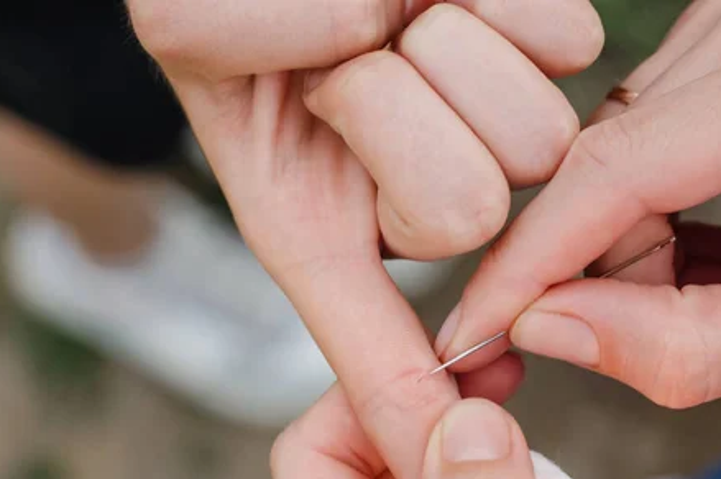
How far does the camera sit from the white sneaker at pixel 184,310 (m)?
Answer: 0.897 meters
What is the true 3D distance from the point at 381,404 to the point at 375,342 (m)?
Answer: 0.021 meters
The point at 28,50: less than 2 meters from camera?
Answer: yes
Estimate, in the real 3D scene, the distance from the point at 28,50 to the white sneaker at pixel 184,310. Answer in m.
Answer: 0.242 meters
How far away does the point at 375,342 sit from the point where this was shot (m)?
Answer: 0.515 meters
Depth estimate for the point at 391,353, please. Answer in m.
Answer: 0.513 meters
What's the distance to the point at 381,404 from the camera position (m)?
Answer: 0.512 meters
